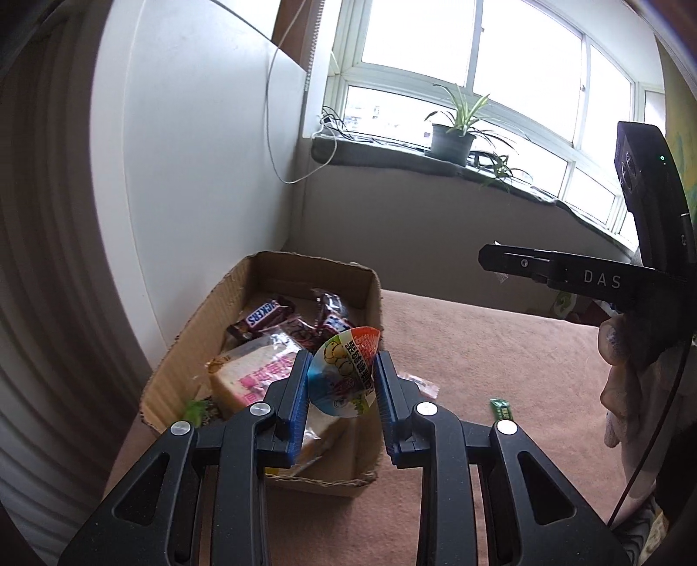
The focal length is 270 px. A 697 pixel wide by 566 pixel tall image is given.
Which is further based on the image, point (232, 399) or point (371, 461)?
point (232, 399)

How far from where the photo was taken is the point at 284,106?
48.1 cm

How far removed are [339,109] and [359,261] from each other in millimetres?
955

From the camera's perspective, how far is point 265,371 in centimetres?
20.1

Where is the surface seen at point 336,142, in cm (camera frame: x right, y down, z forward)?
(-1.8, -41.1, 66.7)

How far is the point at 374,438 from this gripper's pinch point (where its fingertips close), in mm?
82

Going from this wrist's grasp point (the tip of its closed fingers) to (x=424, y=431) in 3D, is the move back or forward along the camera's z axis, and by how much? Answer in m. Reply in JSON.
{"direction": "back", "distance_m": 0.061}

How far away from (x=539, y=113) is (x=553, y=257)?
187.1cm

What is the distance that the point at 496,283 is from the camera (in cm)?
86.9

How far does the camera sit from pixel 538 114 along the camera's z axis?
1.084m

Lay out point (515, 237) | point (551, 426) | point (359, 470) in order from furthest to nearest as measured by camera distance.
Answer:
1. point (515, 237)
2. point (551, 426)
3. point (359, 470)

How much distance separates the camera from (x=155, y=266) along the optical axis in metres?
0.217

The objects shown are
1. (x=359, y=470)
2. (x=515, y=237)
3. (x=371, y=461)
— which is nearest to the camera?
(x=371, y=461)

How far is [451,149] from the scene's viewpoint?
0.703 metres

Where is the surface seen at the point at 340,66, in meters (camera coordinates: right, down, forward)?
(-0.013, -1.182, 1.059)

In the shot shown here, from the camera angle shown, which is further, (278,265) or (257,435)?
(278,265)

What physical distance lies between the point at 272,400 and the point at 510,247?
0.164 meters

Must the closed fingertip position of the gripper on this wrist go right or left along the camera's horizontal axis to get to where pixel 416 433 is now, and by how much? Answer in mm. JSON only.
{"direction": "right", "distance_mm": 22}

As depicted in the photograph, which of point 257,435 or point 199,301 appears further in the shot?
point 199,301

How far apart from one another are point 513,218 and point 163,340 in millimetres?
946

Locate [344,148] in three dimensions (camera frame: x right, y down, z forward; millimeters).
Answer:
(3, -395, 679)

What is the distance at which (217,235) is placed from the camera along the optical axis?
0.350 meters

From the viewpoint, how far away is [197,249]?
299 millimetres

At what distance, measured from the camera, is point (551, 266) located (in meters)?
0.103

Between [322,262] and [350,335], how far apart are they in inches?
9.38

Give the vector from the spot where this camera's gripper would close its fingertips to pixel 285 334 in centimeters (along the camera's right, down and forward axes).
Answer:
(-5.4, 0.7, 11.7)

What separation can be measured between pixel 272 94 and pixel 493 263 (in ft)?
1.576
